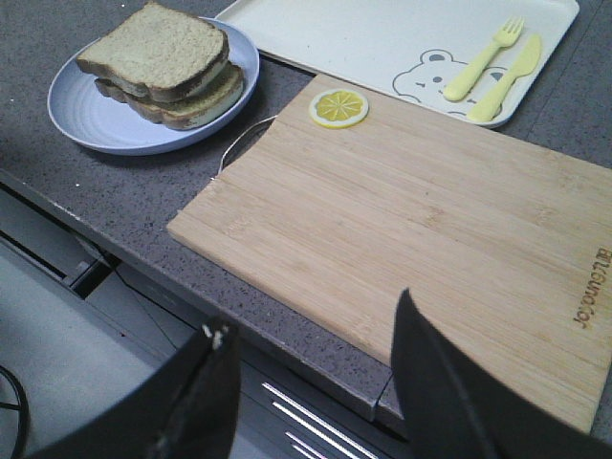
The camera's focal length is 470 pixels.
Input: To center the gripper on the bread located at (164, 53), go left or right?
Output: left
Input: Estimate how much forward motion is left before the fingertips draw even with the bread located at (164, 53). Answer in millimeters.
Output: 409
